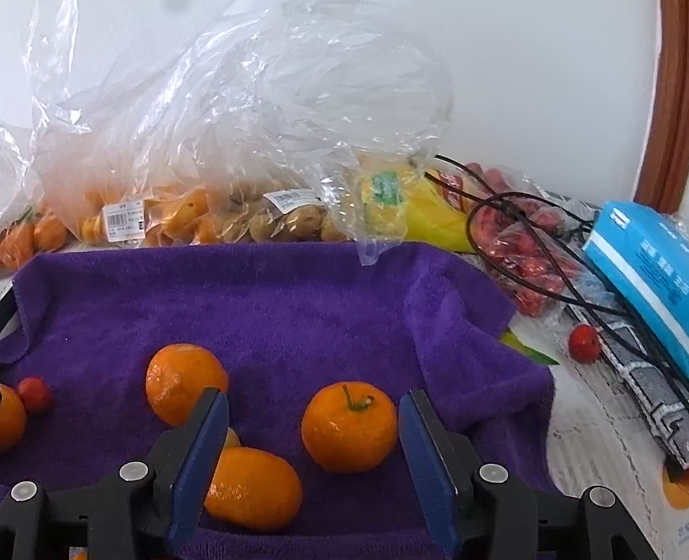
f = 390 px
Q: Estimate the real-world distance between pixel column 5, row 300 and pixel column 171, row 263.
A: About 5.7 inches.
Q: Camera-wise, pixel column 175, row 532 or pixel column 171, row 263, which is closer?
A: Pixel column 175, row 532.
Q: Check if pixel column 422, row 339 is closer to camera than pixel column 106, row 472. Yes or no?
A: No.
